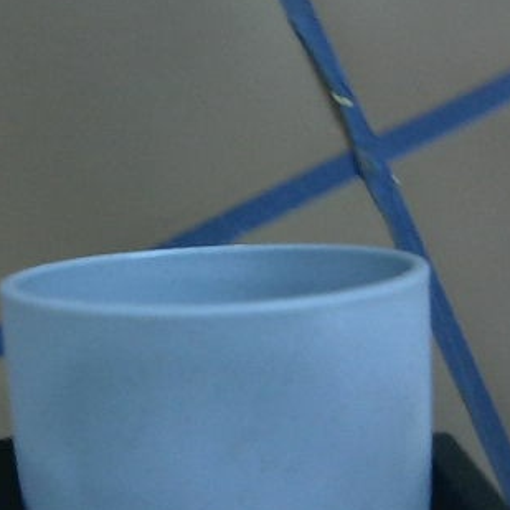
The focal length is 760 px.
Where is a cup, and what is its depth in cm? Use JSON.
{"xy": [223, 401], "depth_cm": 11.8}
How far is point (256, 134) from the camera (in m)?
0.235
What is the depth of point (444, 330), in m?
0.249
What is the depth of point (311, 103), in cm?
24.1
